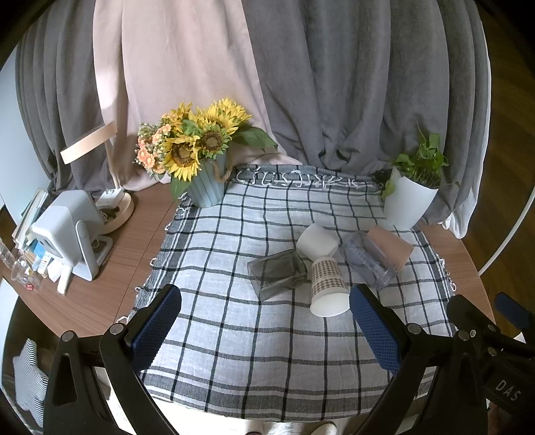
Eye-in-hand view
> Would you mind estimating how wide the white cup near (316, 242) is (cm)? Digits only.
7
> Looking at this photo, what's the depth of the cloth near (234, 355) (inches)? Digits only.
11
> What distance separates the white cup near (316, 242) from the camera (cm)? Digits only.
39
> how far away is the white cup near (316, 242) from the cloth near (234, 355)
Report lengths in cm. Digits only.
26
